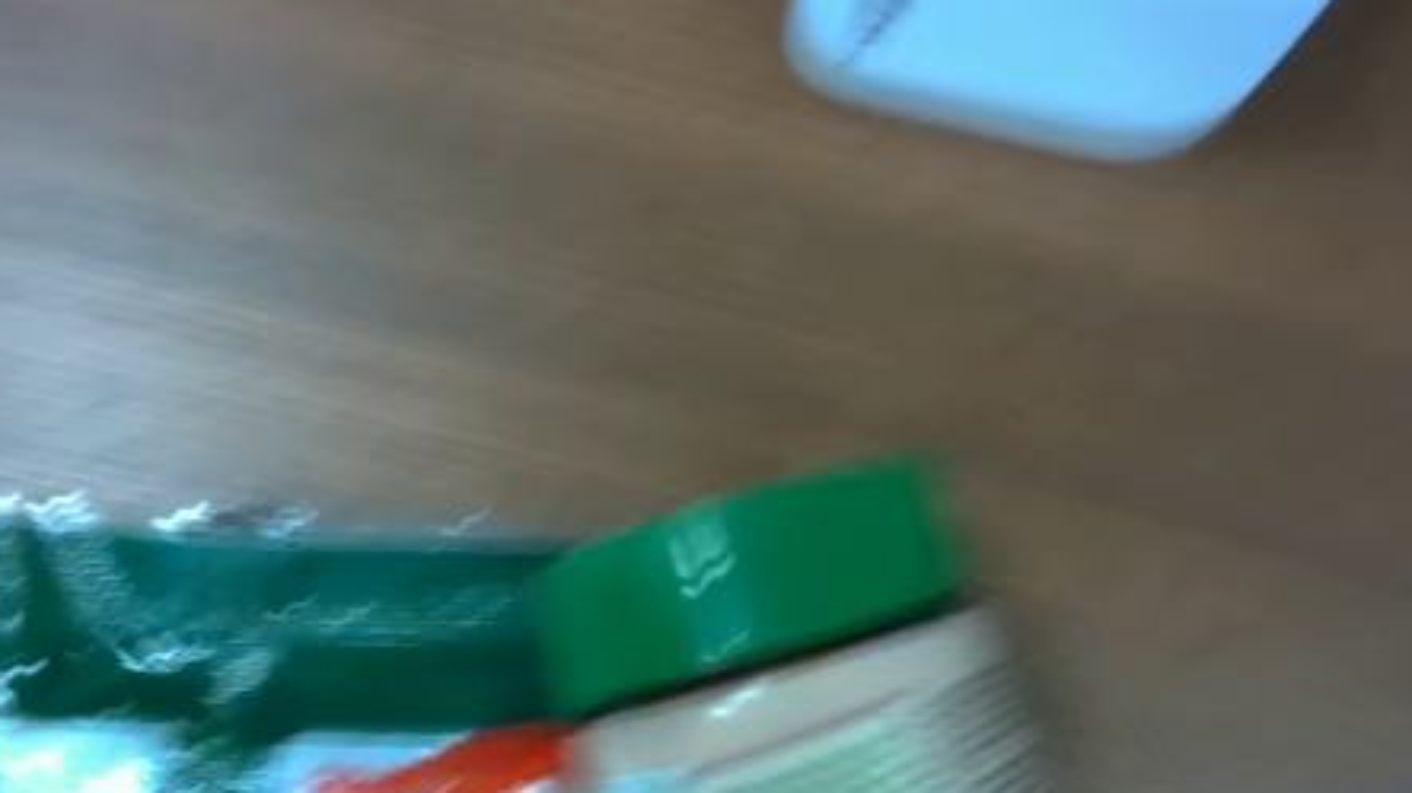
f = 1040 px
The estimated width of the green cap is 1.0 inches.
Judging from the image, the green cap is about 2.7 inches long.
